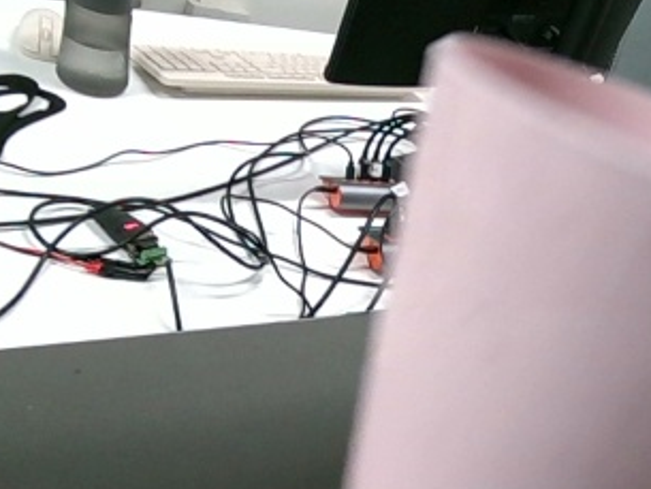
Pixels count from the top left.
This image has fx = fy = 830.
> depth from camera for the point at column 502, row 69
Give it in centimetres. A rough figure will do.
approximately 18 cm
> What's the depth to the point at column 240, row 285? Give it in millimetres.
approximately 815 mm
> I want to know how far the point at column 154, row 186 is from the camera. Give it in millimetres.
approximately 921 mm
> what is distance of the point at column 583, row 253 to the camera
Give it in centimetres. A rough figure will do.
approximately 13 cm
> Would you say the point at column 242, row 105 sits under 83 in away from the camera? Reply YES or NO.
YES
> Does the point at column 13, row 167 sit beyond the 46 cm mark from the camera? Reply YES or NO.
YES
